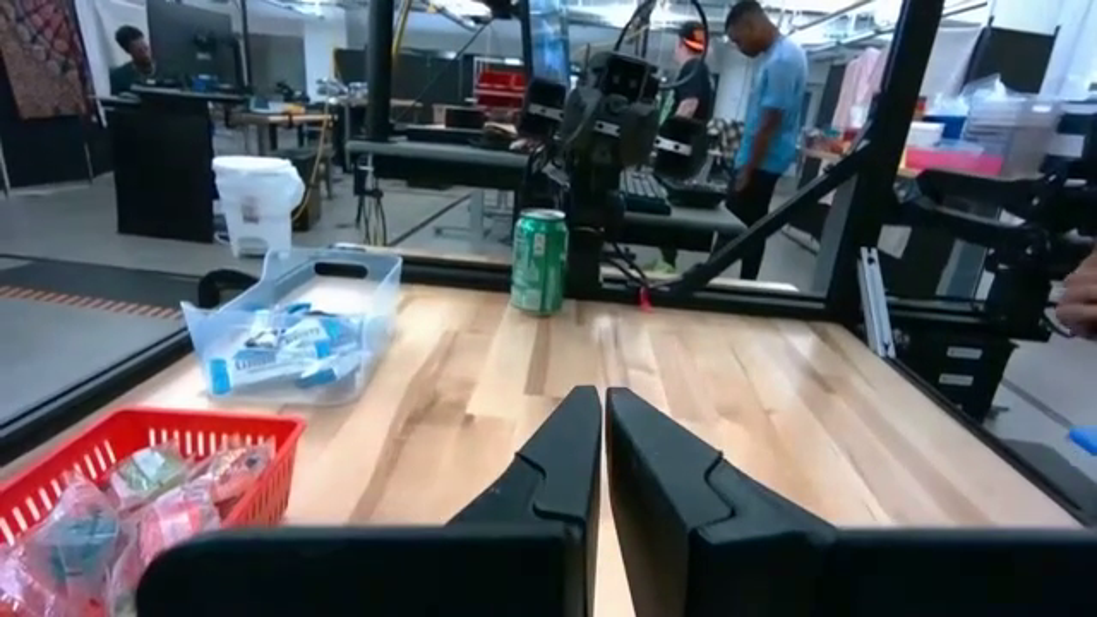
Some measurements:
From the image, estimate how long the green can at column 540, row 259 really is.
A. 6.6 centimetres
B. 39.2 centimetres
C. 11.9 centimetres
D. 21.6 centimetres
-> C
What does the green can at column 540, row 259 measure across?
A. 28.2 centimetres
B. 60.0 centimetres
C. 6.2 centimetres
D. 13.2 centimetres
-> C
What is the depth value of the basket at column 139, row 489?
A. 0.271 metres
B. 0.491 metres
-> A
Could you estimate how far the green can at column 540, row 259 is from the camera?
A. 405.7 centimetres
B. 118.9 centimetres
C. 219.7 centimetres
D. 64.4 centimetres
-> D
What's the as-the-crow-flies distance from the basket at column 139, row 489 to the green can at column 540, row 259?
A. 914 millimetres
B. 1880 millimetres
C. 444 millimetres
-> C
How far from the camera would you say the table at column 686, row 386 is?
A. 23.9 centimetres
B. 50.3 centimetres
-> B
